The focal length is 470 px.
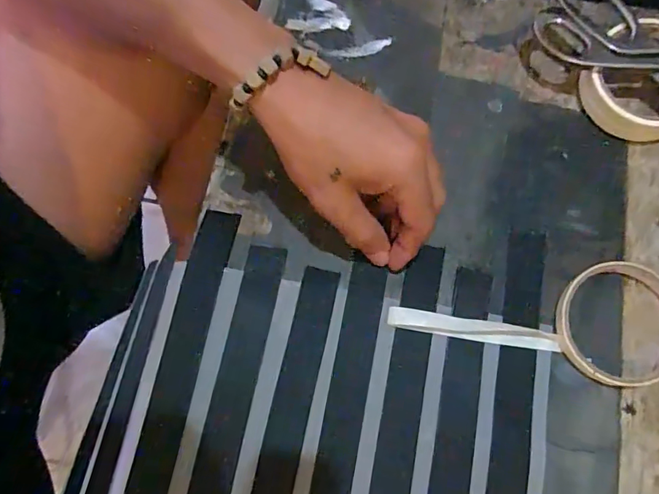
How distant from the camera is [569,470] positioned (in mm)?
280

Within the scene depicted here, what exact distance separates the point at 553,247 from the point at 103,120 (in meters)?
0.353

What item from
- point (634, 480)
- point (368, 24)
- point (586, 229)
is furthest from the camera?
point (368, 24)

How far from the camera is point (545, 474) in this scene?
28.2 cm

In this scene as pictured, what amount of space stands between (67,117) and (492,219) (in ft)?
1.072

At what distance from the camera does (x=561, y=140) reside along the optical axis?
1.156 feet

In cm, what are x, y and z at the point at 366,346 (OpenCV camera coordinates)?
(2.7, 7.1, 33.1)

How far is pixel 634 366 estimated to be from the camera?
29.7 centimetres

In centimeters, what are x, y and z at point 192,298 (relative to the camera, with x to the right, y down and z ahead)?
(-9.3, 3.7, 33.8)

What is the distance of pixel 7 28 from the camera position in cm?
34.7

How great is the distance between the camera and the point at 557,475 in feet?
0.919

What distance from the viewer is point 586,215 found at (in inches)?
13.08

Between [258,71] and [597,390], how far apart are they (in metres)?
0.287

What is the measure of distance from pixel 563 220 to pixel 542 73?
0.126 m

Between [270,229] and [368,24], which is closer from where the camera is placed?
[270,229]

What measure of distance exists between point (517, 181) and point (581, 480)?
210mm

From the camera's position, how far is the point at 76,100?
1.245ft

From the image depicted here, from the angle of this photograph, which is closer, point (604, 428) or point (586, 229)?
point (604, 428)

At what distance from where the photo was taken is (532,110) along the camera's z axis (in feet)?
1.193

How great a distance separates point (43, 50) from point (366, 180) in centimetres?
25.0

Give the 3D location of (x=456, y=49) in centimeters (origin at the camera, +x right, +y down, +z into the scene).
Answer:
(10.4, -15.9, 38.6)

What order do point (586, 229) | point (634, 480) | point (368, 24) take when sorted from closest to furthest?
1. point (634, 480)
2. point (586, 229)
3. point (368, 24)

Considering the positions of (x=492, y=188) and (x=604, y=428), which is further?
(x=492, y=188)
